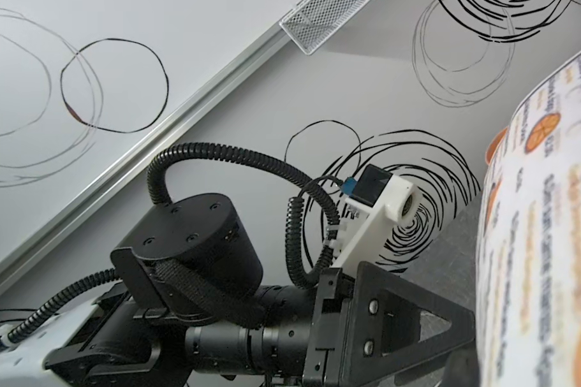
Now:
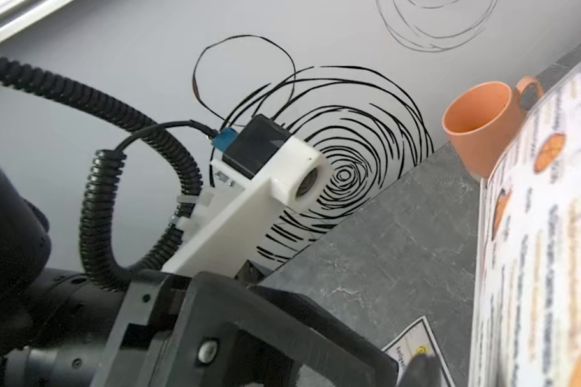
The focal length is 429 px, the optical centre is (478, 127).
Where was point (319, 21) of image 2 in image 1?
[374, 99]
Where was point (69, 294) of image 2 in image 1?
[275, 296]
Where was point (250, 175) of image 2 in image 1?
[371, 205]
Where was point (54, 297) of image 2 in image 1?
[267, 298]
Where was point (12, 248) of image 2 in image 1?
[249, 267]
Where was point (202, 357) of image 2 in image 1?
[371, 310]
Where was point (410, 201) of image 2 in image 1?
[468, 233]
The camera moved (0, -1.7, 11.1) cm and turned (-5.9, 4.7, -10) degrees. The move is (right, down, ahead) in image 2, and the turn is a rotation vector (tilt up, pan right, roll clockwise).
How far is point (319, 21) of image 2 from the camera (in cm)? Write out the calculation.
Same point in image 1: (374, 99)
Lens distortion: small, but non-square pixels can throw off triangulation
Depth by eye ≈ 57.7 cm
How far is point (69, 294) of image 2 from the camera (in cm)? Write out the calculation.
Same point in image 1: (275, 296)
Lens distortion: small, but non-square pixels can throw off triangulation
Depth by eye ≈ 19.6 cm
